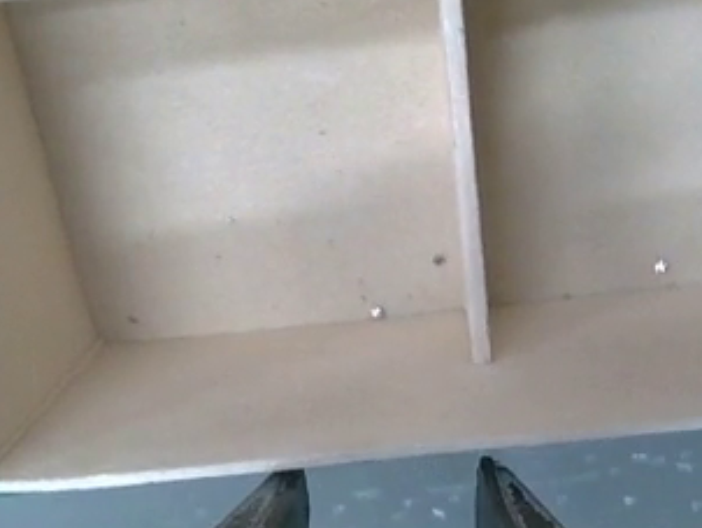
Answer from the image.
How far are pixel (366, 417) and pixel (482, 354) from each other, in mm?
25 mm.
Where along the depth axis is pixel (331, 489), counting from the camera?
Options: 23 mm | 206 mm | 48 mm | 99 mm
206 mm
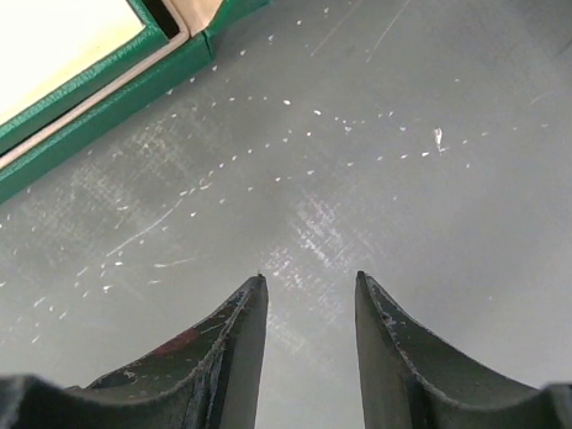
How far are pixel (89, 94) and pixel (417, 132) from each other?
Options: 307 mm | 1205 mm | 608 mm | 155 mm
155 mm
Where along the depth axis is pixel (321, 305), counting from the camera?
Options: 371 mm | 259 mm | 532 mm | 763 mm
259 mm
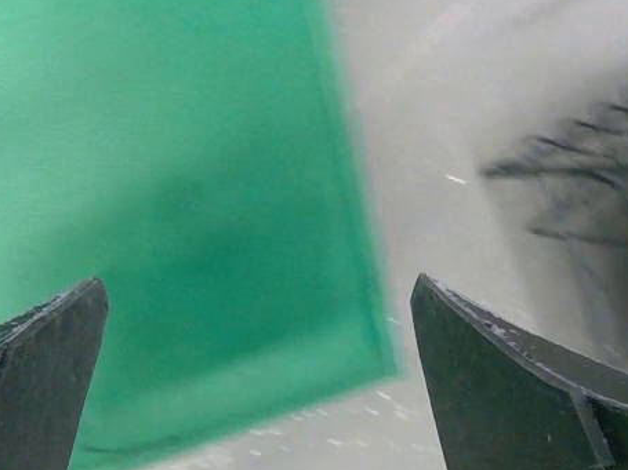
How far are pixel (569, 50) and pixel (356, 76) from each other?
Options: 297 mm | 210 mm | 148 mm | 422 mm
148 mm
Where along the depth axis is pixel (624, 327), counting from the camera?
Options: 254 mm | 371 mm
371 mm
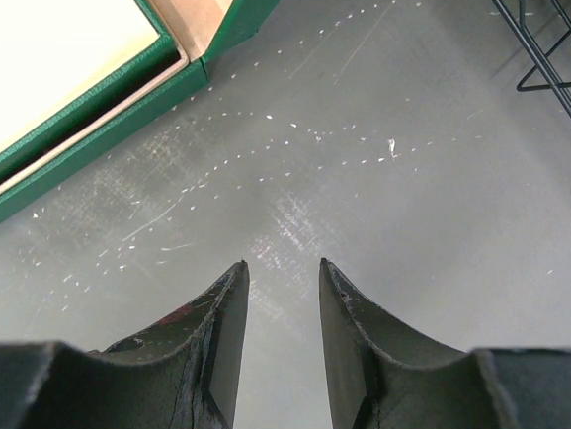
How far are pixel (9, 195) and pixel (533, 325) from each other?
Options: 1638 mm | 350 mm | 757 mm
350 mm
Where along the depth axis is pixel (488, 201), counting from the camera?
Options: 266 mm | 166 mm | 103 mm | 426 mm
266 mm
